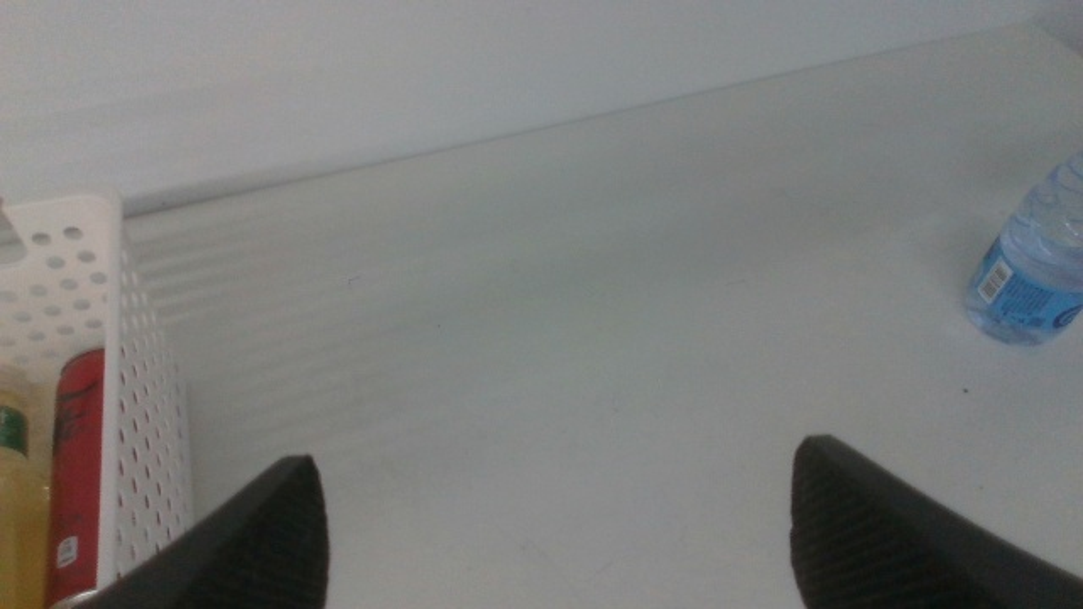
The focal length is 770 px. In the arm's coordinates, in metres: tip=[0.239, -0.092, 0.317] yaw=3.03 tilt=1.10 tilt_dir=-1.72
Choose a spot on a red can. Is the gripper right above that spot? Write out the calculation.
Red can: at (76, 449)
Where the gripper would land: below the picture
Offset right in the picture ~ -0.229 m
Offset up in the picture ~ 0.155 m
Picture right, in the arm's axes = (cos(yaw), sin(yaw)) = (cos(3.03), sin(3.03)) = (-0.994, 0.111)
Picture up, in the arm's axes = (-sin(yaw), cos(yaw)) = (-0.111, -0.994)
Move = offset right * picture right + offset up * picture up = -0.229 * (-0.994, 0.111) + 0.155 * (-0.111, -0.994) = (0.210, -0.179) m
Target = tip + move = (0.239, -0.092) + (0.210, -0.179) = (0.449, -0.271) m
Length of the move = sqrt(0.210**2 + (-0.179)**2) = 0.276 m
Lined up (within 0.02 m)? 0.276 >= 0.02, so no
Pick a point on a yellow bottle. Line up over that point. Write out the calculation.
Yellow bottle: at (14, 498)
Where the gripper would land: below the picture
Offset right in the picture ~ -0.241 m
Offset up in the picture ~ 0.123 m
Picture right, in the arm's axes = (cos(yaw), sin(yaw)) = (cos(3.03), sin(3.03)) = (-0.994, 0.111)
Picture up, in the arm's axes = (-sin(yaw), cos(yaw)) = (-0.111, -0.994)
Move = offset right * picture right + offset up * picture up = -0.241 * (-0.994, 0.111) + 0.123 * (-0.111, -0.994) = (0.226, -0.149) m
Target = tip + move = (0.239, -0.092) + (0.226, -0.149) = (0.465, -0.241) m
Length of the move = sqrt(0.226**2 + (-0.149)**2) = 0.271 m
Lined up already (within 0.02 m)? 0.271 >= 0.02, so no
